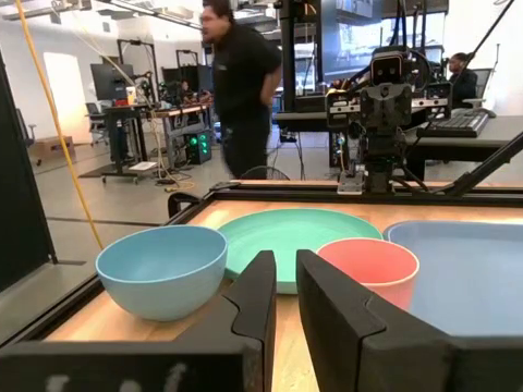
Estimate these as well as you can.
(1) Checking: how far is the bowl located at <160, 267> from my camera right now, in cm?
Solution: 46.6 cm.
(2) Gripper needs to face the bowl located at <160, 267>. What's the shift across and up/down, in cm?
Solution: 12.8 cm left; 18.8 cm down.
